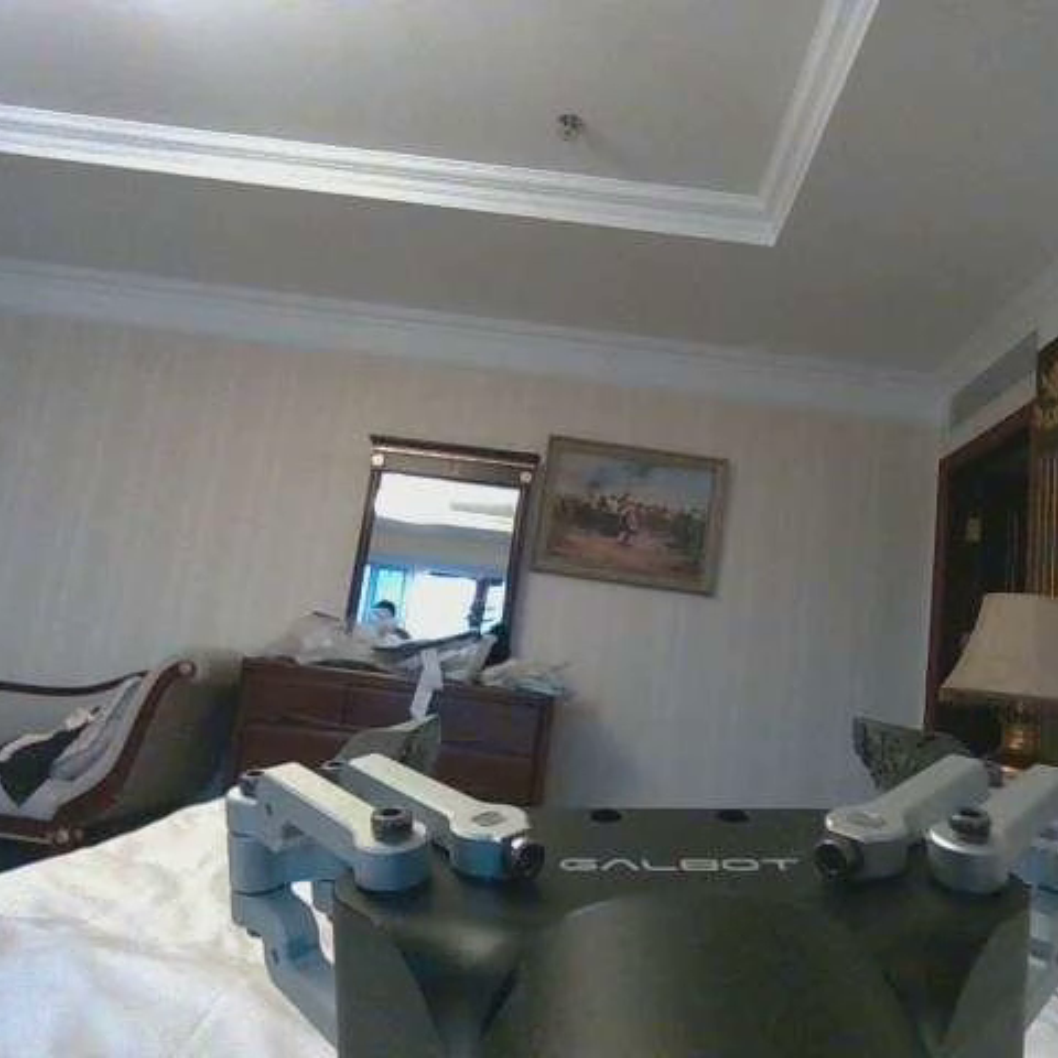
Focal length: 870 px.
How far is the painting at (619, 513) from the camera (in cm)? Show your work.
Actual size ≈ 79.0 cm
Edges: (542, 502), (719, 527)
Apparent size = √((719 - 542)² + (527 - 502)²) = 179 px
Distance = focal length · actual size / apparent size = 870 · 79.0 / 179 = 384.0 cm
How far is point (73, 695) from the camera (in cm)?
358.4
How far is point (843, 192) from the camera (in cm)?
268.2
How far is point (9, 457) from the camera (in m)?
3.83
